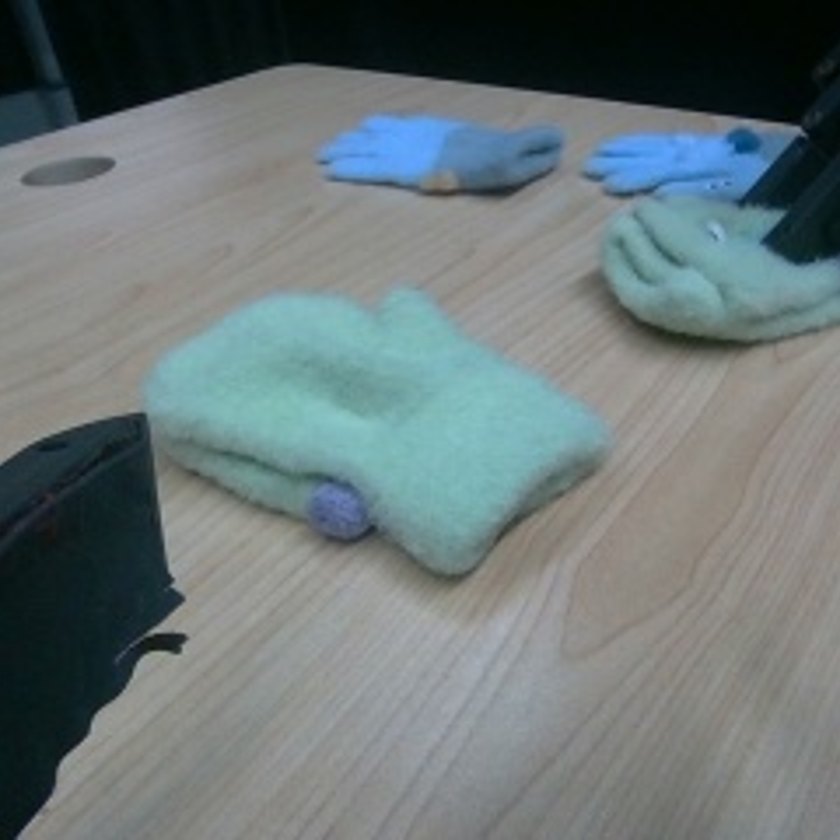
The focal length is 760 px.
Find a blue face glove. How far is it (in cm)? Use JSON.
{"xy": [421, 152], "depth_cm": 38.0}
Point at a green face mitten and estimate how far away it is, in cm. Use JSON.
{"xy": [330, 404], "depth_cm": 19.5}
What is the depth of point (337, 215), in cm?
34.7
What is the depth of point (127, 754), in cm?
14.0
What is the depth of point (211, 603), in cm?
16.8
